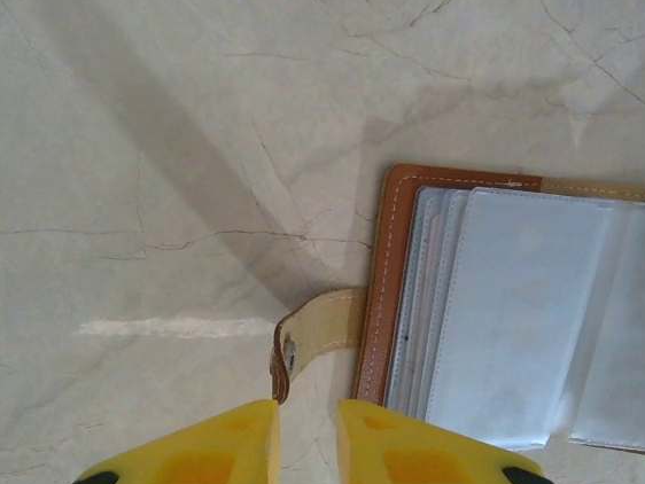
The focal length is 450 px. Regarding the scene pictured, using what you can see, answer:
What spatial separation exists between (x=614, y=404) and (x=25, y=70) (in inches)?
8.85

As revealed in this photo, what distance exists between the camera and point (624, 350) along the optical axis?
0.171 m

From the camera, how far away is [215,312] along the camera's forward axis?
137 millimetres

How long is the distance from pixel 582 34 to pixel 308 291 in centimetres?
12.3

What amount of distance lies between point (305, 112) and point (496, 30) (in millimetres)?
66

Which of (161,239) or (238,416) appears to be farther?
(161,239)

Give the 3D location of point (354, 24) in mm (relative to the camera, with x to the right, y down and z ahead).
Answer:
(9, -61, 128)

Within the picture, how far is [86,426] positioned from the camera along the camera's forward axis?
13.4 cm

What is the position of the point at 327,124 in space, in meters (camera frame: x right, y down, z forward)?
(0.001, -0.034, 0.133)

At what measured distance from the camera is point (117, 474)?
6.1 cm

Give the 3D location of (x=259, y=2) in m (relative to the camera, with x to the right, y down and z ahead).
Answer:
(-0.017, -0.064, 0.120)

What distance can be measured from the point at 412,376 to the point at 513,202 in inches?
2.61

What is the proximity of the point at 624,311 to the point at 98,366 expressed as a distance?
0.183 m

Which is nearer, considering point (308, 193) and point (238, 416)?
point (238, 416)

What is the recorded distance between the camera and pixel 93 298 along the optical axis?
126mm

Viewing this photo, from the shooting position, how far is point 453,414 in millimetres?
158

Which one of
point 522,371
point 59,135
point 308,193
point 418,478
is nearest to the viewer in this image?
point 418,478

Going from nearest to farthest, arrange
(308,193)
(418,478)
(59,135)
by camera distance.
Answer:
(418,478) < (59,135) < (308,193)

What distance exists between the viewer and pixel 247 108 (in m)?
0.126

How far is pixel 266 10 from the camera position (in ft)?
0.397

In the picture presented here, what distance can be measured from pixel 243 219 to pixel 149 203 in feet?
0.088

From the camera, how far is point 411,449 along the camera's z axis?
69mm

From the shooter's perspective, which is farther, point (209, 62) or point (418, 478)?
point (209, 62)
